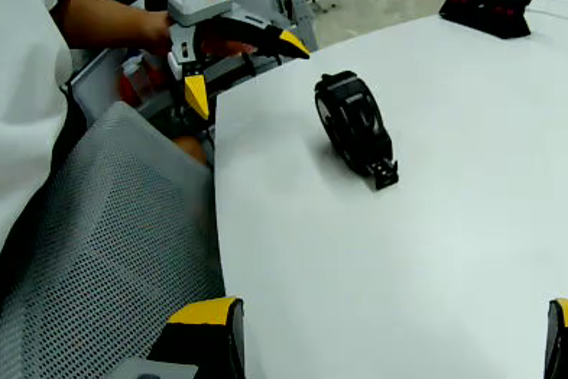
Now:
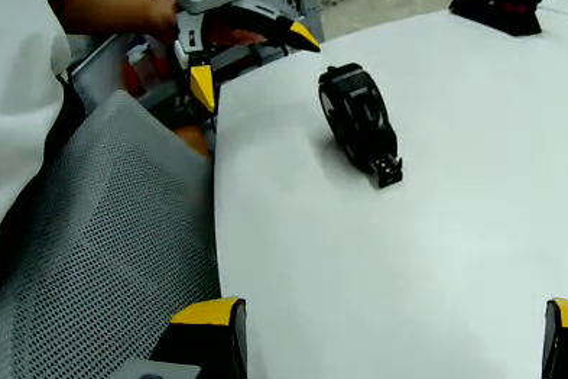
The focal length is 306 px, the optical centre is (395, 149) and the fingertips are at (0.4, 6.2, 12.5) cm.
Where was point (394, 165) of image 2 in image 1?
[390, 167]
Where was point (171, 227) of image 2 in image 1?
[173, 235]
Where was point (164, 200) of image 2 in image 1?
[165, 208]
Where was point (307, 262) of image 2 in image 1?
[307, 264]
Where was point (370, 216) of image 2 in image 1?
[368, 218]
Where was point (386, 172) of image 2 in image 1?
[383, 175]
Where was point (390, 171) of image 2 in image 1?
[387, 174]
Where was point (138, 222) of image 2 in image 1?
[140, 230]
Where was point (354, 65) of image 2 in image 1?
[349, 73]
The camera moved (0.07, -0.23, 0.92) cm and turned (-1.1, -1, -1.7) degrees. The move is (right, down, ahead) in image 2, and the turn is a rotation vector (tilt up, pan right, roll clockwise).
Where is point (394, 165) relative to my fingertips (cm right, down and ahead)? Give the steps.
In image 1: (390, 167)
Lens distortion: small
Without the rotation = (390, 167) rotated by (1.1, 1, 1.7) degrees = (395, 161)
Parallax in y = 161 - 165 = -4 px, too small to triangulate
Estimated depth ≈ 27.0 cm
Right of the camera = (x - centre x) · depth / focal length = (394 - 395) · 27.0 / 306 = -0.1 cm
Down from the camera = (y - centre y) · depth / focal length = (165 - 149) · 27.0 / 306 = 1.4 cm
From the fingertips = (right, down, depth) - fingertips = (-0.1, 1.4, 27.0) - (0.4, 6.2, 12.5) = (-0.5, -4.8, 14.5) cm
Would closing now pinch that exact spot? no
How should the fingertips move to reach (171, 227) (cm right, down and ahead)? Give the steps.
In image 1: (173, 235)
Lens distortion: too large to triangulate
Estimated depth ≈ 23.5 cm
Right of the camera ≈ -22.1 cm
Down from the camera ≈ 7.7 cm
From the fingertips = (right, down, depth) - fingertips = (-22.1, 7.7, 23.5) - (0.4, 6.2, 12.5) = (-22.5, 1.5, 11.0) cm
Would closing now pinch that exact spot? no
